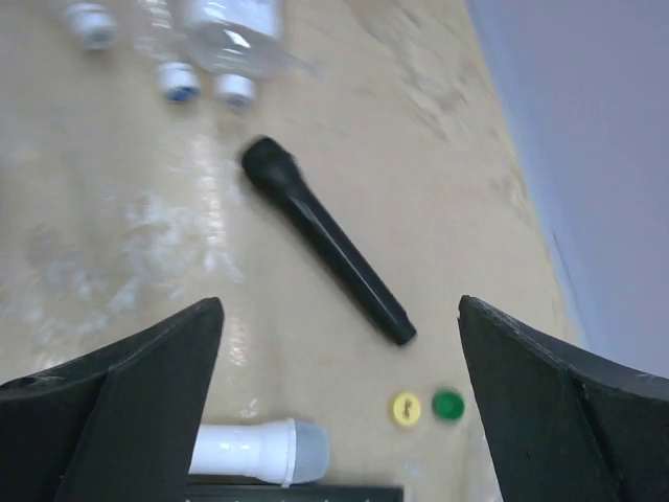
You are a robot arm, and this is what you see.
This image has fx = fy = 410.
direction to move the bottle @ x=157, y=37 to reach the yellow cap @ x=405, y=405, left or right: right
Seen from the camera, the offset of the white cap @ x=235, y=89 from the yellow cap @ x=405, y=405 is 152 mm left, 285 mm up and 26 mm back.
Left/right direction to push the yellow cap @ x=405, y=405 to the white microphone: left.
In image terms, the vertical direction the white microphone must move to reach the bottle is up.
